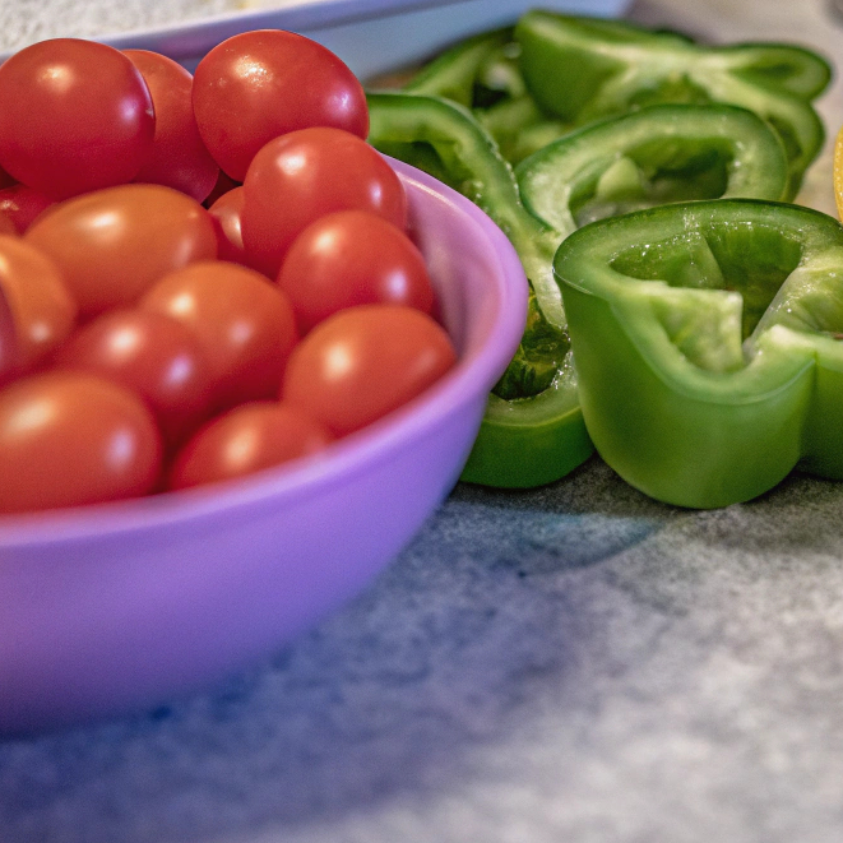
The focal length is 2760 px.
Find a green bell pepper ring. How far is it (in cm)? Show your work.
Position in the image: (545, 351)
Opposite edges: (435, 97), (560, 477)
Apparent size = √((560 − 435)² + (477 − 97)²) = 400 px
Actual size ≈ 8.6 cm
Depth = focal length × actual size ÷ apparent size = 2760 × 8.6 ÷ 400 = 59.3 cm
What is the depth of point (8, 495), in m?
0.468
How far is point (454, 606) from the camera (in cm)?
53.3
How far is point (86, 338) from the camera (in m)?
0.494
